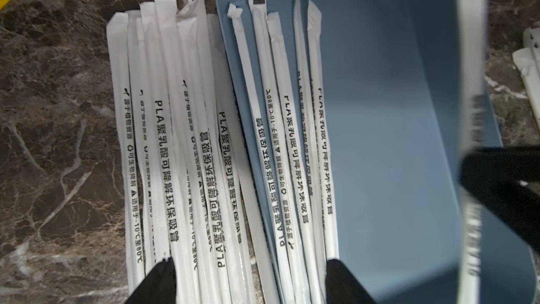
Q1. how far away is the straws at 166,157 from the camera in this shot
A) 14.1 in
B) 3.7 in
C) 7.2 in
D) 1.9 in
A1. C

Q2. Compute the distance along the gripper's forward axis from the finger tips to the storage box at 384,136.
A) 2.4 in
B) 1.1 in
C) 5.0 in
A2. C

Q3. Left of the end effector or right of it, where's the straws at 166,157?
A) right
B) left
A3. B

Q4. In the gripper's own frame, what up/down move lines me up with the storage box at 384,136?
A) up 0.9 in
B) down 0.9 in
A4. B

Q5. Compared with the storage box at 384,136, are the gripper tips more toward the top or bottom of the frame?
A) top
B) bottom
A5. B

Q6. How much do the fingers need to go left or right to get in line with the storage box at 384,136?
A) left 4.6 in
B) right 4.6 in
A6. B

